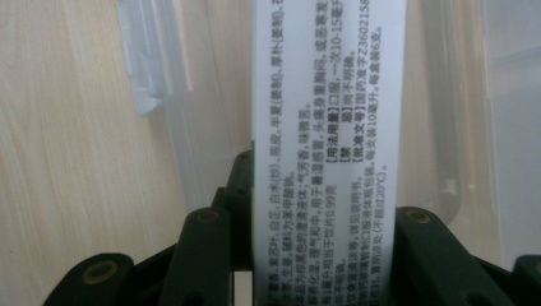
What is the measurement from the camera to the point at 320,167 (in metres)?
0.063

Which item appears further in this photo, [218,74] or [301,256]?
[218,74]

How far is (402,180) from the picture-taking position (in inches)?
8.59

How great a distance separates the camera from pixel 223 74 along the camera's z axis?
209 millimetres

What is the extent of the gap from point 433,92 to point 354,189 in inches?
7.48

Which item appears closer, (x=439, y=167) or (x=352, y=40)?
(x=352, y=40)

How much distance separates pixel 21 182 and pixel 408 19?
325mm

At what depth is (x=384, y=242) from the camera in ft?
0.218

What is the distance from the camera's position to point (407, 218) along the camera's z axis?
74mm

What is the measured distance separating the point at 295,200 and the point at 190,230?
0.028m

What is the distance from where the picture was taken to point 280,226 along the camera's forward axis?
6.5 cm

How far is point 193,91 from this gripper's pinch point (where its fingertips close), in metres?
0.129

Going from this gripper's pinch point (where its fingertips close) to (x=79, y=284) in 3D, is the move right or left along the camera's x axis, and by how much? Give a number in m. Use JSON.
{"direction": "left", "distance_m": 0.048}

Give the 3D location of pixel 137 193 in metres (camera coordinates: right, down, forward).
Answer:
(-0.105, 0.032, 0.218)

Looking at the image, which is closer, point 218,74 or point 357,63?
point 357,63

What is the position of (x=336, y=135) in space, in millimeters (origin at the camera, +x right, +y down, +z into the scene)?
(15, -4, 62)

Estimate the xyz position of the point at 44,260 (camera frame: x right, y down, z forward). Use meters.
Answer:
(-0.183, 0.087, 0.223)

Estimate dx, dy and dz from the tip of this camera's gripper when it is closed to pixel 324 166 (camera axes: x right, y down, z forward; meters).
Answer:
(0.004, -0.003, -0.049)

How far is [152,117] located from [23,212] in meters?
0.130

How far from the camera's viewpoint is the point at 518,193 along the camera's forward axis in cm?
22.0

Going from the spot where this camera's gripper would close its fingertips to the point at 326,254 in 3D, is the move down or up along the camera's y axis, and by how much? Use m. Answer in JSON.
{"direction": "down", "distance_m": 0.018}

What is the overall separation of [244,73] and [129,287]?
0.173 metres

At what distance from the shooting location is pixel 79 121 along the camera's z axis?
0.697 ft

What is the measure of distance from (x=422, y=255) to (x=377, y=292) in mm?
16

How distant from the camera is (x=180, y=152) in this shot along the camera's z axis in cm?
21.5
